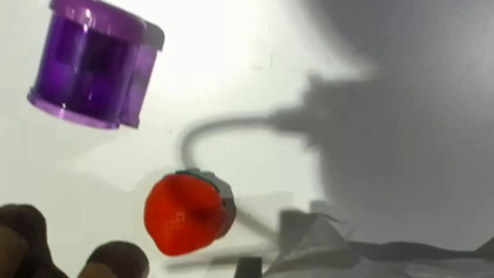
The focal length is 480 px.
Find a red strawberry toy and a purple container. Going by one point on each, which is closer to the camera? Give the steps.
Red strawberry toy: at (183, 214), depth ~ 26.1 cm
Purple container: at (89, 60), depth ~ 23.5 cm
Comparison: 23.5 < 26.1
Closer to the camera: purple container
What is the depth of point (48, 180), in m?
0.292
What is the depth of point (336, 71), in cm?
28.0
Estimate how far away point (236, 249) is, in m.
0.312
